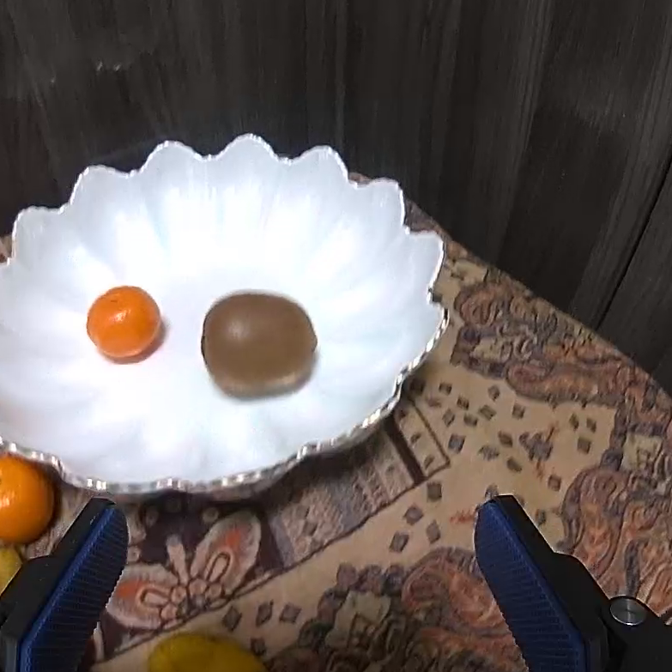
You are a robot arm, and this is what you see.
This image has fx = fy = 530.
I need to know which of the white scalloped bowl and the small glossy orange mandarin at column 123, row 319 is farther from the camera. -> The white scalloped bowl.
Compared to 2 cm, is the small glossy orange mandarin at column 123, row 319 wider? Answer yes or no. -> Yes.
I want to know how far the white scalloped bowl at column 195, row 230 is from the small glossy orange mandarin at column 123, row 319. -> 10.9 cm.
